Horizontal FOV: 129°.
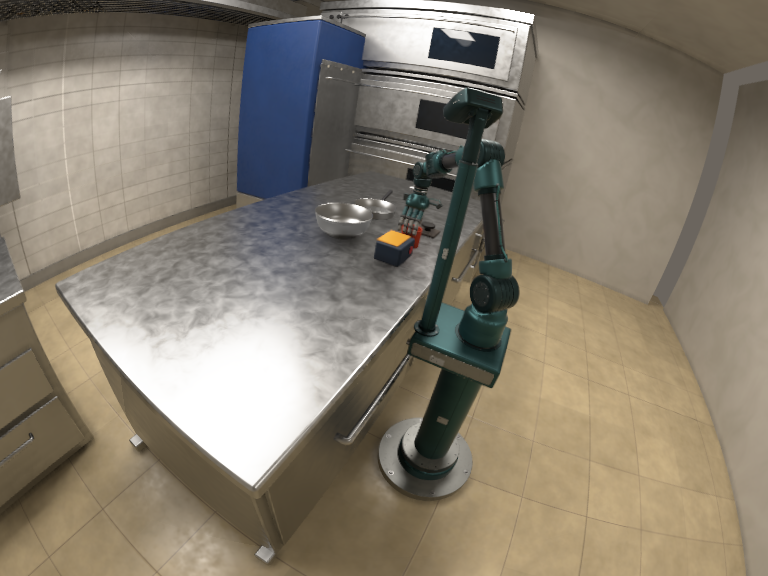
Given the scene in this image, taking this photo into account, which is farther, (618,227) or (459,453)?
(618,227)

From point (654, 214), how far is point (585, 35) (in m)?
2.301

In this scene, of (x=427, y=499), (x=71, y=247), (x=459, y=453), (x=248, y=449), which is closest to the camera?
(x=248, y=449)

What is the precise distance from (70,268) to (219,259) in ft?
8.911

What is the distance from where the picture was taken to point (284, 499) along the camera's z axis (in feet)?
2.721

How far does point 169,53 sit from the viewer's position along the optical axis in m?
2.441

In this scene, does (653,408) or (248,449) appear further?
(653,408)

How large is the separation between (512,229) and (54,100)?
204.81 inches

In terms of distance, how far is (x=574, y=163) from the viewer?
136.43 inches

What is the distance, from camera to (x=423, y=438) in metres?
1.393

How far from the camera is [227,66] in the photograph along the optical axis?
317.8 cm

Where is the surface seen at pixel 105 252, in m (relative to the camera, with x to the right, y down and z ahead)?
(-2.864, -0.365, 2.694)

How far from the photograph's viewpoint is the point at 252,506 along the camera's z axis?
0.731 meters

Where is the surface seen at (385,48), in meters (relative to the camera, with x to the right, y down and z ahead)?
(0.014, -2.211, 2.628)

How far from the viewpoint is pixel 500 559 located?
1106 mm

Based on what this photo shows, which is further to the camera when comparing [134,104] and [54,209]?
[134,104]

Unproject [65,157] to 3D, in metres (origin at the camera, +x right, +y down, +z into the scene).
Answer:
(-2.846, -1.166, 1.952)

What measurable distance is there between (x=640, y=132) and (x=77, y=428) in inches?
213.85

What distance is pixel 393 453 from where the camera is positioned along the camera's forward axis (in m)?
1.526

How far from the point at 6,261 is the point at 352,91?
9.754 ft

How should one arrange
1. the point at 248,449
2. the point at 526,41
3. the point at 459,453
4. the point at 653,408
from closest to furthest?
the point at 248,449 < the point at 459,453 < the point at 653,408 < the point at 526,41

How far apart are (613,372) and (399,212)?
7.171 feet

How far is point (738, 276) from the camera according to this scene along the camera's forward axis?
2043 millimetres
